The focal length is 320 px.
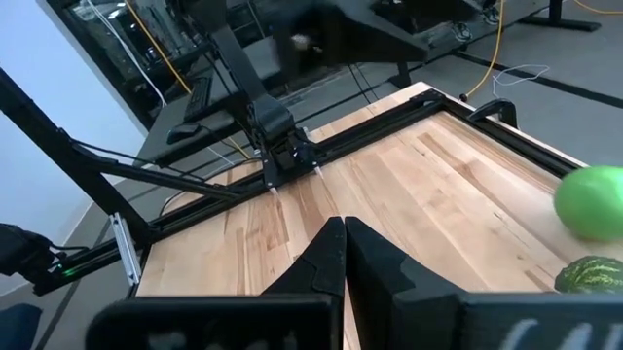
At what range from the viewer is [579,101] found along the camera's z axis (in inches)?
73.06

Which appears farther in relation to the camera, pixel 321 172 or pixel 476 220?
pixel 321 172

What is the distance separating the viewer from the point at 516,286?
35.6 centimetres

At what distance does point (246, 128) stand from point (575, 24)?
3.051m

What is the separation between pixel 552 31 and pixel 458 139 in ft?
9.763

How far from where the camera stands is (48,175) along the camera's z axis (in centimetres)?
263.2

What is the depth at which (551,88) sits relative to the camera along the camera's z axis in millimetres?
2057

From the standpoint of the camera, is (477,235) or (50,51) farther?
(50,51)

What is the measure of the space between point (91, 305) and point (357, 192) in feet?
7.326

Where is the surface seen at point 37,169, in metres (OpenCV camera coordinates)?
(-2.305, -0.039, 2.559)

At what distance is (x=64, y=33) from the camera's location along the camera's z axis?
281.2 centimetres

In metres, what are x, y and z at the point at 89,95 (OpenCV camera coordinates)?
(-2.112, -0.728, 2.876)

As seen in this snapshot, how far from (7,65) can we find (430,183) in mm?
3142

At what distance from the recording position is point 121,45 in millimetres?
3115

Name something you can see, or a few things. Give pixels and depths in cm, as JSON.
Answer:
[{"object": "green apple", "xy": [591, 200], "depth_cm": 33.9}, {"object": "dark green fruit", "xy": [589, 275], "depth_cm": 16.1}]

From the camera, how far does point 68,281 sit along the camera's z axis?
28.28 inches

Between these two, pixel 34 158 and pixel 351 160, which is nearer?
pixel 351 160

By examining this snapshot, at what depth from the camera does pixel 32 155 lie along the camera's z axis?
8.366ft
